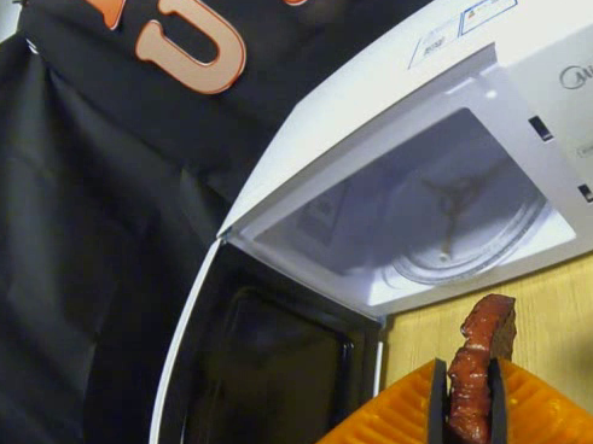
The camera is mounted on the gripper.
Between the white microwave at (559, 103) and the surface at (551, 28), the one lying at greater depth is the white microwave at (559, 103).
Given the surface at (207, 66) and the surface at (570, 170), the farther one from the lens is the surface at (207, 66).
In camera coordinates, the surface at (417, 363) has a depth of 40.7 centimetres.
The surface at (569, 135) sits 17.0 centimetres from the camera.
